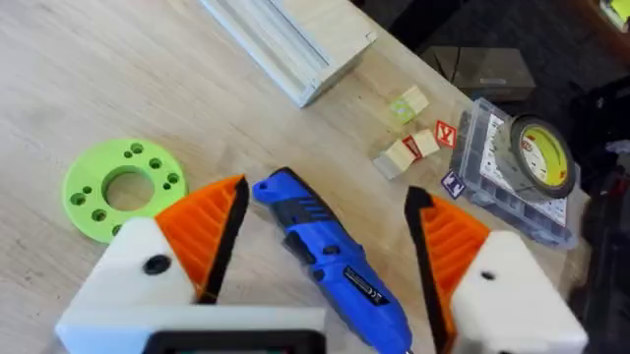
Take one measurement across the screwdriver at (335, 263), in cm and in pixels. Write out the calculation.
Physical size ≈ 5.2 cm
Opposite edges: (315, 280), (360, 245)
Size in pixels = √((360 - 315)² + (280 - 245)²) = 57 px
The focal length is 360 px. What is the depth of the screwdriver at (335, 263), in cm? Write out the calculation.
Depth = focal length · physical size / size in pixels = 360 · 5.2 / 57 = 32.8 cm
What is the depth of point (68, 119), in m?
0.303
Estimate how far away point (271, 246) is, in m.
0.340
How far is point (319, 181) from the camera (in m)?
0.380
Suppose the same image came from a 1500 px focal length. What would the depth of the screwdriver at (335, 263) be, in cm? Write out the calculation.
Depth = focal length · physical size / size in pixels = 1500 · 5.2 / 57 = 136.8 cm
